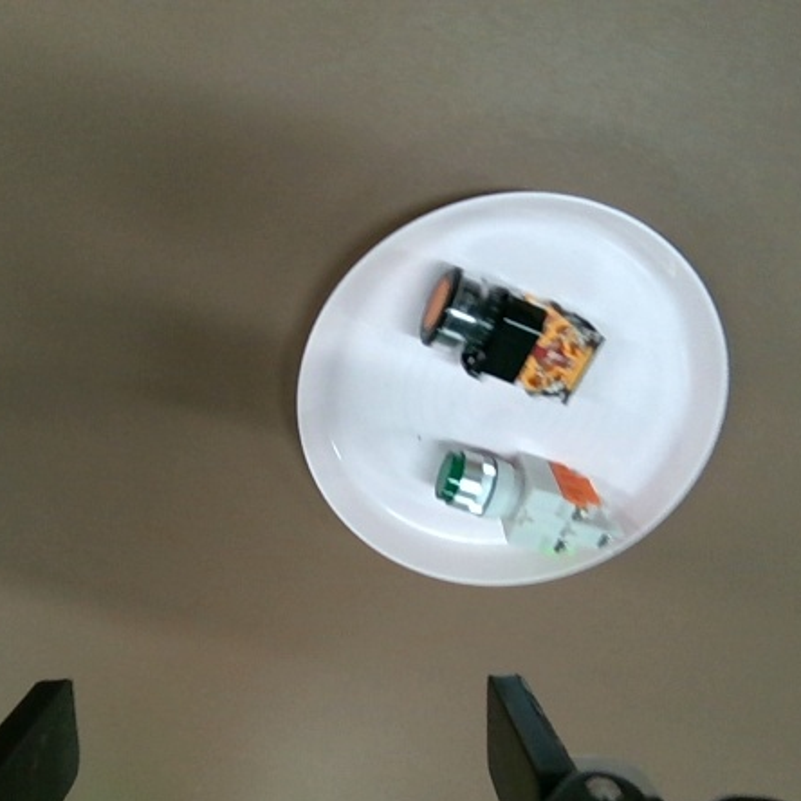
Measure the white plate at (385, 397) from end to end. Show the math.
Actual span ≈ 18.6 cm
Edge pixels: (298, 388), (726, 388)
Span in the image = 726 − 298 = 428 px
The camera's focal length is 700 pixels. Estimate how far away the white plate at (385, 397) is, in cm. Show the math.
Depth = focal length × actual span / span in the image = 700 × 18.6 / 428 = 30.4 cm
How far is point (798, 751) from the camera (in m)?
0.40
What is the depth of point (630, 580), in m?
0.36
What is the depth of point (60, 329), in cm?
32.1
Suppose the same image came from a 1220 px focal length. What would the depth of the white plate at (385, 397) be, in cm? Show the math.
Depth = focal length × actual span / span in the image = 1220 × 18.6 / 428 = 53.0 cm
